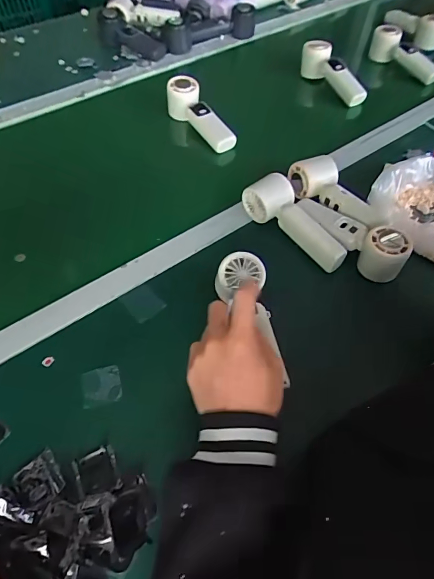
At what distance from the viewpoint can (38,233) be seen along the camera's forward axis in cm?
91.8

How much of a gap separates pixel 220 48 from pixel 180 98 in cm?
29.1

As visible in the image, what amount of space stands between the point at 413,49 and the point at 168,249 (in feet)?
2.422

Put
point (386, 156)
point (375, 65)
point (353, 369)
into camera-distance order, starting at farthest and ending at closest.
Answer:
point (375, 65)
point (386, 156)
point (353, 369)

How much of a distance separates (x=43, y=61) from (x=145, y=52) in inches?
8.37

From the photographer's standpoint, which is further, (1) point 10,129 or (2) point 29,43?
(2) point 29,43

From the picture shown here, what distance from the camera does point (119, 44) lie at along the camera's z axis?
32.30 inches

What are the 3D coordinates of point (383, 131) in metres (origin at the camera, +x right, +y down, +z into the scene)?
(0.301, -0.284, 0.696)

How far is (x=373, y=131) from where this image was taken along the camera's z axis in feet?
2.260

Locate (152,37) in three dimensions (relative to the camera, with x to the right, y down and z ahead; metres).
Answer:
(-0.136, -0.530, 0.812)

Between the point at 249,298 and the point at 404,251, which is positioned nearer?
the point at 249,298

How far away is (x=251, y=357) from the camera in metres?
0.324

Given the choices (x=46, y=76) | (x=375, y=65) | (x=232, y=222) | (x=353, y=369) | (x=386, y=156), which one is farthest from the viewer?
(x=375, y=65)

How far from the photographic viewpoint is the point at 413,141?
71.9 centimetres

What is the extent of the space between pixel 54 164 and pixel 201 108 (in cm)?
35.5

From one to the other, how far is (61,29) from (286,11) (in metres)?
0.551

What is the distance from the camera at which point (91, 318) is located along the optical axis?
1.550ft

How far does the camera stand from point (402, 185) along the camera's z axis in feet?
1.905

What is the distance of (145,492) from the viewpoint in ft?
1.192

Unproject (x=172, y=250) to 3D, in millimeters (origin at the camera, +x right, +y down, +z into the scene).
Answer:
(-62, -54, 531)

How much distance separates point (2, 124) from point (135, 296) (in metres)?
0.459

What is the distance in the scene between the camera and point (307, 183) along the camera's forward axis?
55.8 centimetres

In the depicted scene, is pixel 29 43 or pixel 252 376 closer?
pixel 252 376
